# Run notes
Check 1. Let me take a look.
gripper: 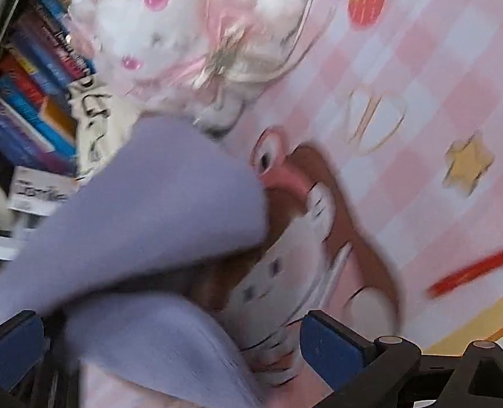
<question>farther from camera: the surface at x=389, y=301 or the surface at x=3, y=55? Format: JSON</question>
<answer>{"result": "surface at x=3, y=55"}</answer>
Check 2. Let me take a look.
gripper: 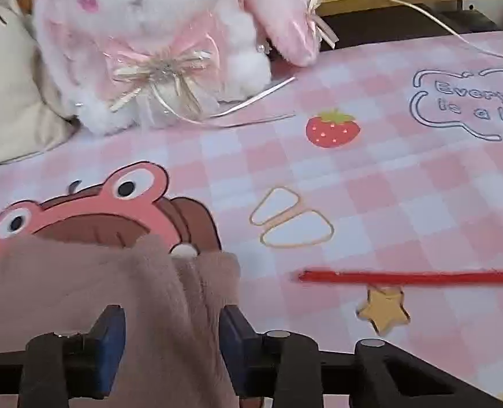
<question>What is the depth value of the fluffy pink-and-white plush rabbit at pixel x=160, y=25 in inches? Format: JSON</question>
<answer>{"result_in": 10.6}</answer>
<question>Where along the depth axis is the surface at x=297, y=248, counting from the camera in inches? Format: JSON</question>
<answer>{"result_in": 9.1}</answer>
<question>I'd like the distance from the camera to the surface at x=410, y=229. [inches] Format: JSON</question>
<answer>{"result_in": 9.0}</answer>
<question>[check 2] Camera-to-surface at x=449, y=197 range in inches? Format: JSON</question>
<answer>{"result_in": 9.4}</answer>
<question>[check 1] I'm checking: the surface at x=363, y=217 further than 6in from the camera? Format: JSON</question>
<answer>{"result": true}</answer>
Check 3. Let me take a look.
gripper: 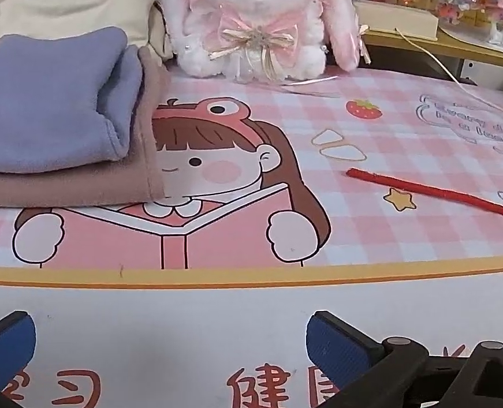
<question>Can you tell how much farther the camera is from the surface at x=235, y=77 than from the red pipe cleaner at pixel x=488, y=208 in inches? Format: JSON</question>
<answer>{"result_in": 4.9}</answer>
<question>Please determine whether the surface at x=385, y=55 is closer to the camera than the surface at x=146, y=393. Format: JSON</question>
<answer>{"result": false}</answer>
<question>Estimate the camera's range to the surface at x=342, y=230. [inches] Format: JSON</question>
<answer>{"result_in": 11.1}</answer>
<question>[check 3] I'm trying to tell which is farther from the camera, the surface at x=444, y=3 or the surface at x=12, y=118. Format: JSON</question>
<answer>{"result": "surface at x=444, y=3"}</answer>
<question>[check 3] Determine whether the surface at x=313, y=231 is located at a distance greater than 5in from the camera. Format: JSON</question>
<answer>{"result": true}</answer>
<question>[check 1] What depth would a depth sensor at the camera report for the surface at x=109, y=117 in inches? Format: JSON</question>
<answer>{"result_in": 19.1}</answer>
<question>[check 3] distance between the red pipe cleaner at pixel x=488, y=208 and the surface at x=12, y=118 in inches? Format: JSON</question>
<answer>{"result_in": 14.7}</answer>
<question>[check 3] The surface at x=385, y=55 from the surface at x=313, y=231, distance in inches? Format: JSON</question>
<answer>{"result_in": 14.2}</answer>
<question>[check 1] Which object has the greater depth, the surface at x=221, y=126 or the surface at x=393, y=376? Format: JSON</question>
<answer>{"result": "surface at x=221, y=126"}</answer>
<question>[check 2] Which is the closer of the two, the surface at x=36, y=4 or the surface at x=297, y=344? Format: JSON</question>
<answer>{"result": "surface at x=297, y=344"}</answer>
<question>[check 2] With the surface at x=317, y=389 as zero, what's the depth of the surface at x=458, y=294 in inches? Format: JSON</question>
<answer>{"result_in": 4.8}</answer>
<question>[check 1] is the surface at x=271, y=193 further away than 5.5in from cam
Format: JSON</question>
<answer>{"result": true}</answer>
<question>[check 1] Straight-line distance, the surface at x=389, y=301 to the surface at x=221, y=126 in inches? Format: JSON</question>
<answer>{"result_in": 9.7}</answer>
